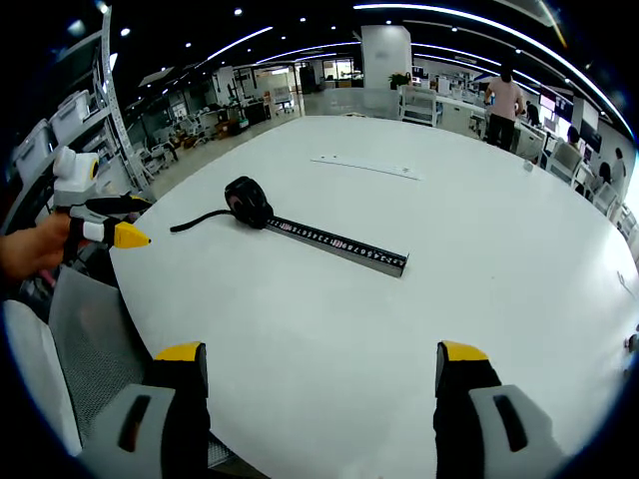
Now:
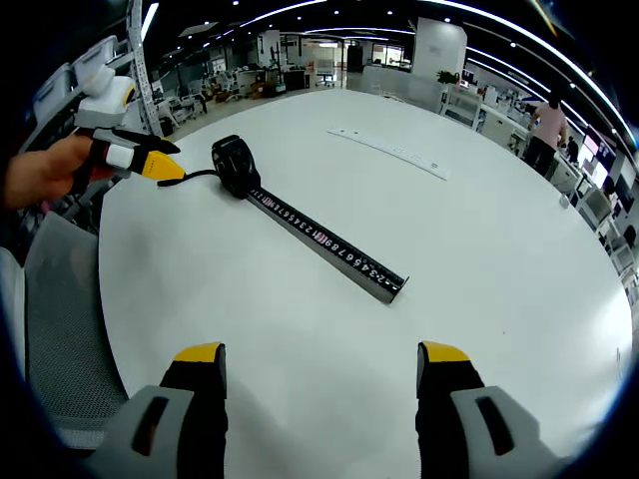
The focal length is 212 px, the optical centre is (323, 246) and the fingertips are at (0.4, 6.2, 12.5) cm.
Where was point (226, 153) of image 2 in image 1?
[243, 192]
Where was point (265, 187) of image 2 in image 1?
[277, 215]
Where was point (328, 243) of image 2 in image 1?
[344, 246]
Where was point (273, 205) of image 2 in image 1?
[290, 228]
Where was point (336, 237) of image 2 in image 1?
[349, 239]
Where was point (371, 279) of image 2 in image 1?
[383, 262]
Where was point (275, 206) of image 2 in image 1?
[292, 228]
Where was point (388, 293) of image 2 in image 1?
[397, 269]
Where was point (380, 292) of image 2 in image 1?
[391, 270]
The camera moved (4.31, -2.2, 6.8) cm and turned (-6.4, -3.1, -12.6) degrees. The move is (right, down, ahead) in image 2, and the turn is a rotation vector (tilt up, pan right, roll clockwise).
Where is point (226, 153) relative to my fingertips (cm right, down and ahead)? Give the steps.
Match in image 1: (243, 192)
Lens distortion: too large to triangulate
Depth ≈ 24.9 cm
Right of the camera ≈ -13.4 cm
Down from the camera ≈ -12.9 cm
Offset = (right, down, depth) - fingertips = (-13.4, -12.9, 24.9) - (0.4, 6.2, 12.5) = (-13.8, -19.1, 12.4) cm
Between the fingers? no
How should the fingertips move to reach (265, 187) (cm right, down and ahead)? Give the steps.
Match in image 1: (277, 215)
Lens distortion: too large to triangulate
Depth ≈ 31.3 cm
Right of the camera ≈ -9.1 cm
Down from the camera ≈ -9.4 cm
Offset = (right, down, depth) - fingertips = (-9.1, -9.4, 31.3) - (0.4, 6.2, 12.5) = (-9.5, -15.6, 18.8) cm
Between the fingers? no
